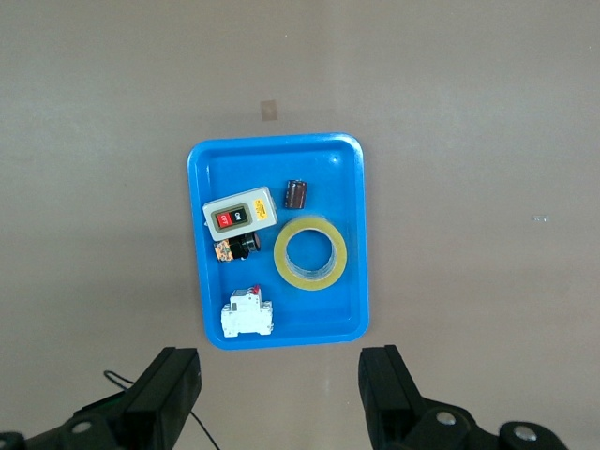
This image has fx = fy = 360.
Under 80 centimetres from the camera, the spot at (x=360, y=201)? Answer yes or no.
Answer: yes
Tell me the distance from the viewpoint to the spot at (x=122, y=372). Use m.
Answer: 0.623 metres
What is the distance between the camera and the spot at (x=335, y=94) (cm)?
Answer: 55.8 centimetres
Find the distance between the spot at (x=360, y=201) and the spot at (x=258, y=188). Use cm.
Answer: 15.7 centimetres
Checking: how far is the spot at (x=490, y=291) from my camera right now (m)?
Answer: 0.618 metres
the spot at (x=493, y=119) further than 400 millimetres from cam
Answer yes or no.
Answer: yes
